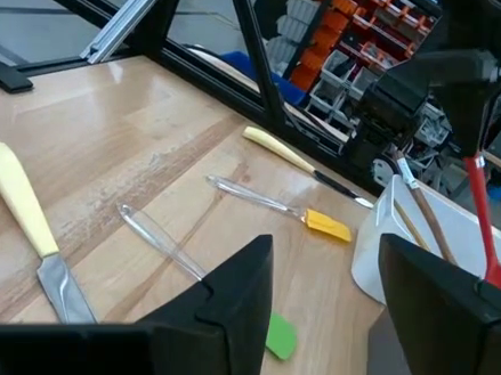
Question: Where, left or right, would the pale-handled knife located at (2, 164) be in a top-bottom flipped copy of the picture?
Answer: left

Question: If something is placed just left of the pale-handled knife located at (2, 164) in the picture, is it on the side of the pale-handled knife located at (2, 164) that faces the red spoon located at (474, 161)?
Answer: no

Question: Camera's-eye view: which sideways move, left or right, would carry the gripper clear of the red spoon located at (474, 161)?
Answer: left

